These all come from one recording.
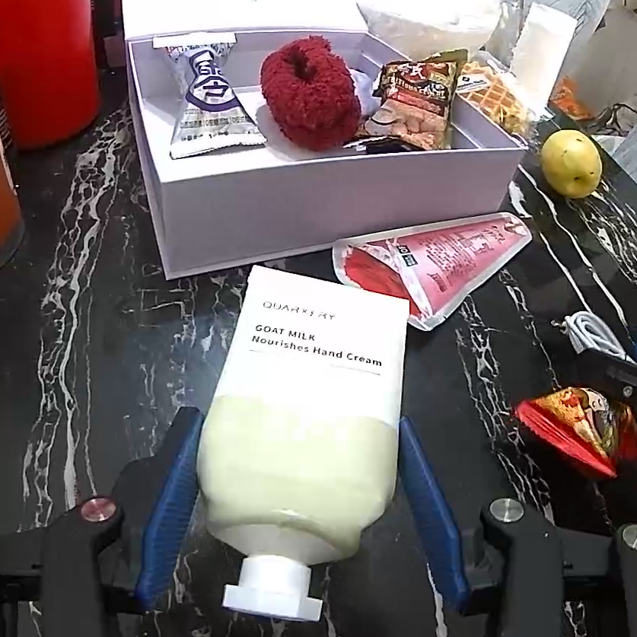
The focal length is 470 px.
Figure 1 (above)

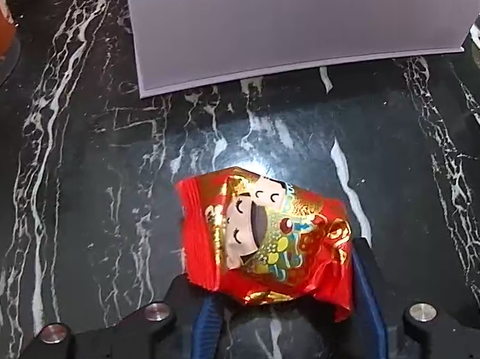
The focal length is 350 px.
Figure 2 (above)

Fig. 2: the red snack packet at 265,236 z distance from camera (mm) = 104
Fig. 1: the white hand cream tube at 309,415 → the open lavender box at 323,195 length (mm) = 143
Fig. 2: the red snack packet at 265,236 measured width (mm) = 54
